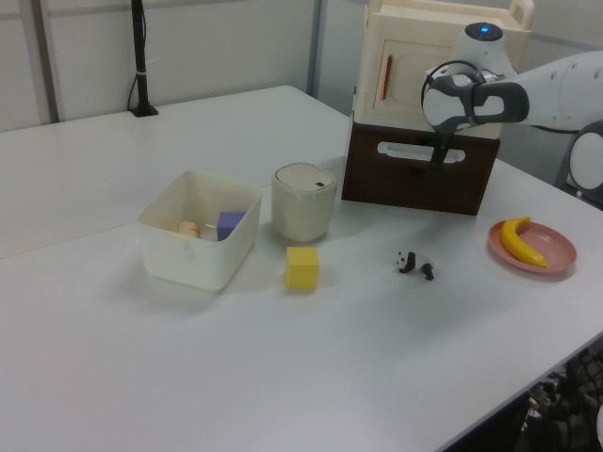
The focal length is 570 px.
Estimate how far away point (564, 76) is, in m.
0.791
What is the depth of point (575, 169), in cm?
70.2
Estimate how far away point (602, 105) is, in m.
0.734
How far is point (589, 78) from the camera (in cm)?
74.8
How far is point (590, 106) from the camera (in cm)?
75.2
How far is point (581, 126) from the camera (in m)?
0.796
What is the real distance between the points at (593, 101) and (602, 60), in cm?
5.4
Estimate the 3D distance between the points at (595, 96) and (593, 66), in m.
0.044
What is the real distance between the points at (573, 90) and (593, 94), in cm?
3.4
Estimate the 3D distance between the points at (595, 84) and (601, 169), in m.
0.142
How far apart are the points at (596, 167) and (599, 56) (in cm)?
18.8
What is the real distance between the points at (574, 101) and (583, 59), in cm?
5.9
